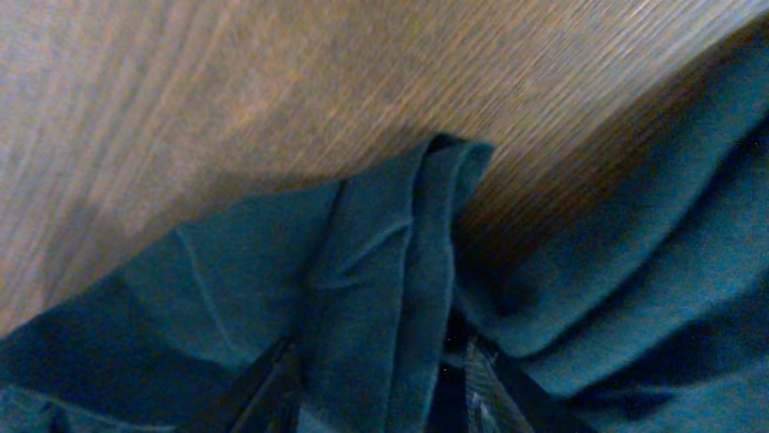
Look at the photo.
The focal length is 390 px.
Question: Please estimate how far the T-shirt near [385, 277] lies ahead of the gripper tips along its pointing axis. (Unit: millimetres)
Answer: The T-shirt near [385, 277]: 11 mm.

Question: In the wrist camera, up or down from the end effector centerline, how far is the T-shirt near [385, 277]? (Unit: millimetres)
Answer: 15 mm up.

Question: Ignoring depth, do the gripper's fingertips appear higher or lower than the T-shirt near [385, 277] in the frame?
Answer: In the frame, the gripper's fingertips appear lower than the T-shirt near [385, 277].

